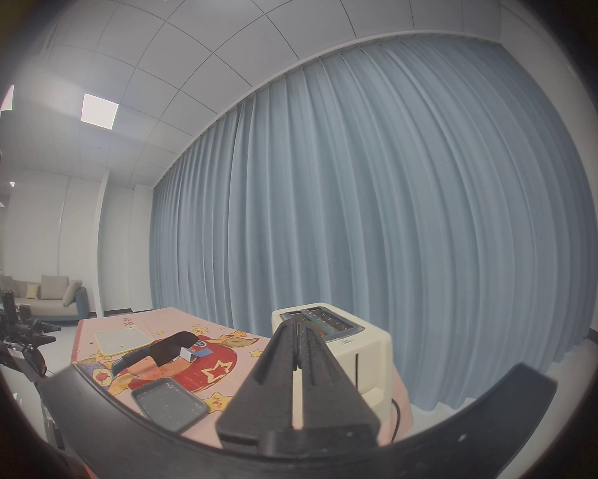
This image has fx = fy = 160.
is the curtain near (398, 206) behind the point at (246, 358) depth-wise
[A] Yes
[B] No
[A] Yes

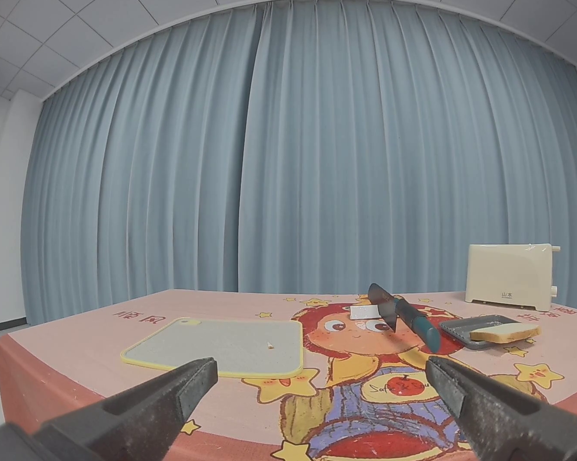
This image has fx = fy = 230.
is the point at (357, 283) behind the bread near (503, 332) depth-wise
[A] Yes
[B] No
[A] Yes

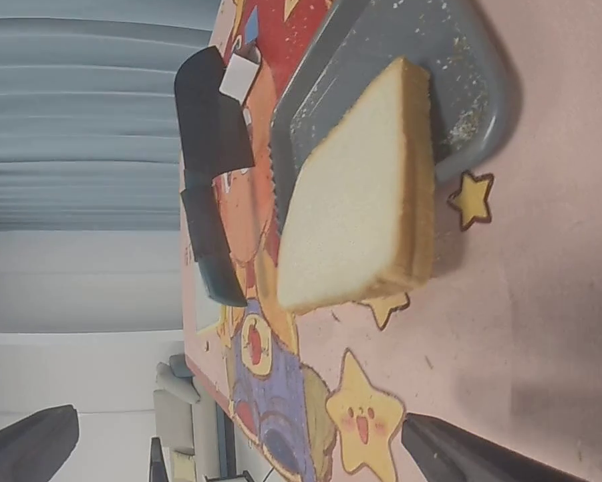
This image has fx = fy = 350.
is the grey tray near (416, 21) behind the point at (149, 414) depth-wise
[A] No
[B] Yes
[A] No

